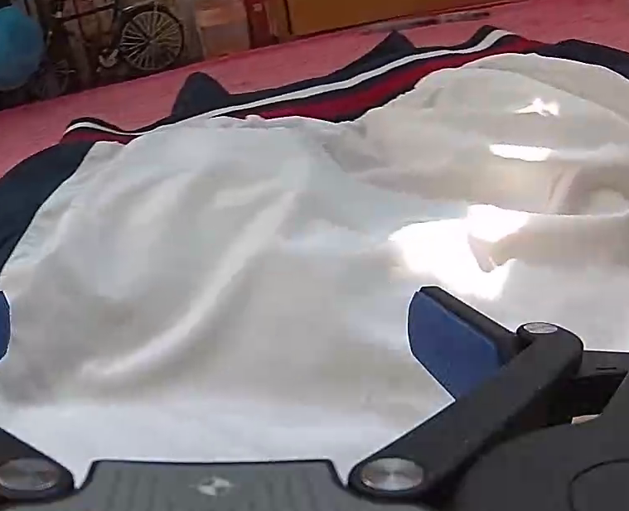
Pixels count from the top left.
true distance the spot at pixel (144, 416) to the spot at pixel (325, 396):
59 millimetres
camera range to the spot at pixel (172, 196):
260 millimetres
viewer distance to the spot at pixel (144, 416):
196 millimetres
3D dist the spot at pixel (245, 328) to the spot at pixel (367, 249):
52 millimetres
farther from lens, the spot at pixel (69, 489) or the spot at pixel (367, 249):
the spot at pixel (367, 249)
